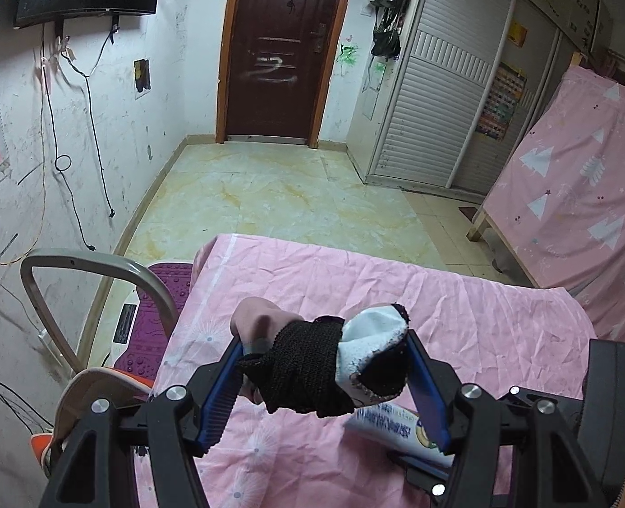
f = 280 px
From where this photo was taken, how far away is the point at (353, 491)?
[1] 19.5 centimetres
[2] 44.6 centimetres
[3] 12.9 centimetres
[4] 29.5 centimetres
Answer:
[3] 12.9 centimetres
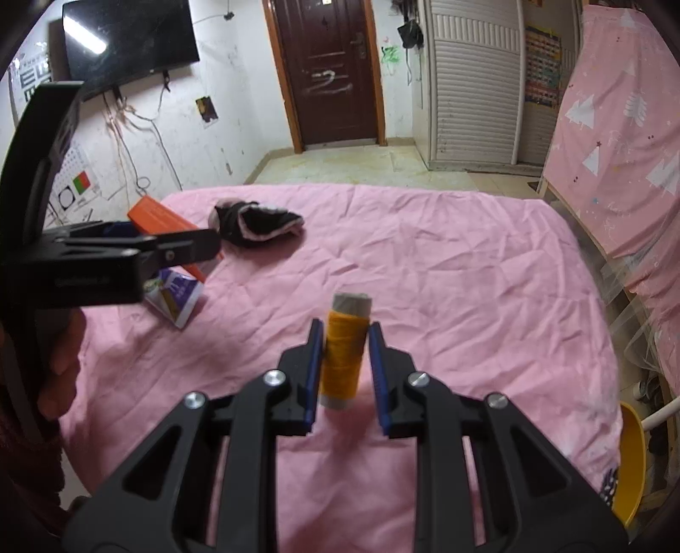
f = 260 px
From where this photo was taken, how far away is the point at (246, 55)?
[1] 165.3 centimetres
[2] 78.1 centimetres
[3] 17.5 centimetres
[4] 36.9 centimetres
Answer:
[1] 165.3 centimetres
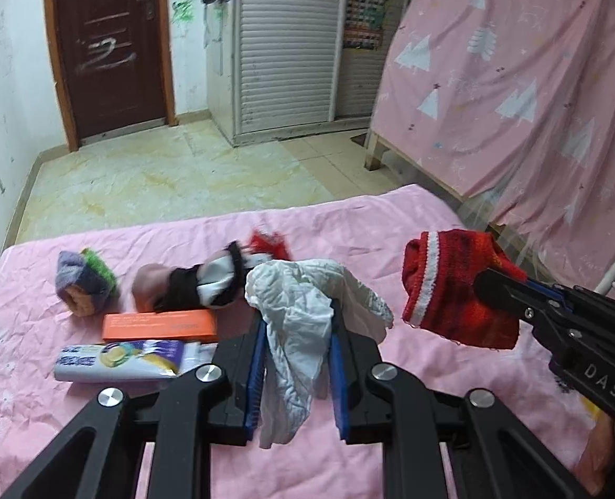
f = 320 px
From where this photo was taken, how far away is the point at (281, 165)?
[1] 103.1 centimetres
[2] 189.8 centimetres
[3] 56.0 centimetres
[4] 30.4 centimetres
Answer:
[2] 189.8 centimetres
